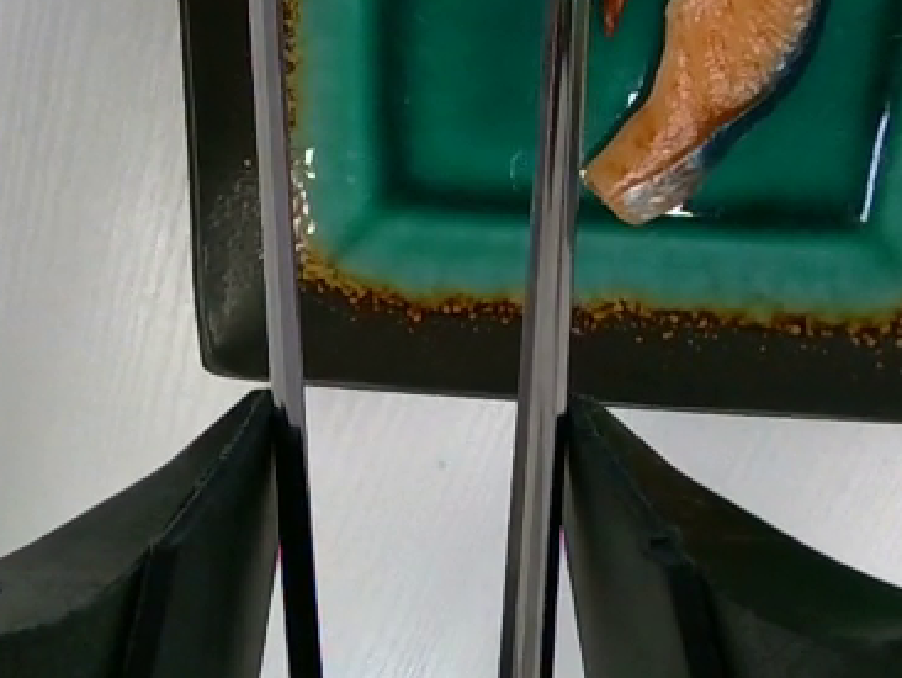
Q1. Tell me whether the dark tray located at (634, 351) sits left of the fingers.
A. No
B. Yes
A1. A

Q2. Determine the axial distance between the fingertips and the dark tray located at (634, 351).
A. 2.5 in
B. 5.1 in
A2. A

